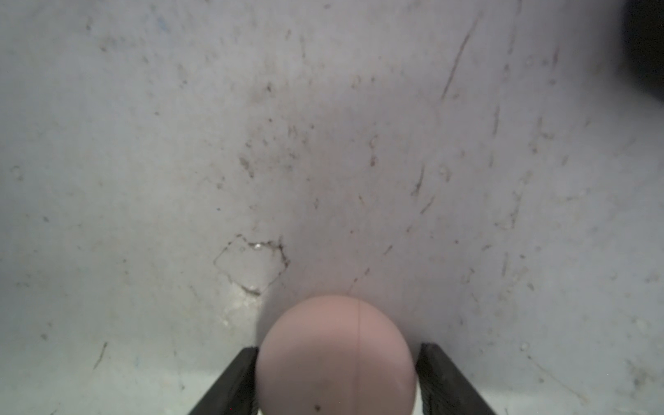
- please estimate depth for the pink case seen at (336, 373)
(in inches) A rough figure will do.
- That's 3 in.
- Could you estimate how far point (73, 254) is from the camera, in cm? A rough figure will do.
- 10 cm, roughly.
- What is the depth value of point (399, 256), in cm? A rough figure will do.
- It's about 9 cm away.
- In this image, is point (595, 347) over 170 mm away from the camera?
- no
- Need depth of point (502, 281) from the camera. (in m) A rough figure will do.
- That's 0.09 m.
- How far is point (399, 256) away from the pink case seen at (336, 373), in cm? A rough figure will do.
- Close to 4 cm.
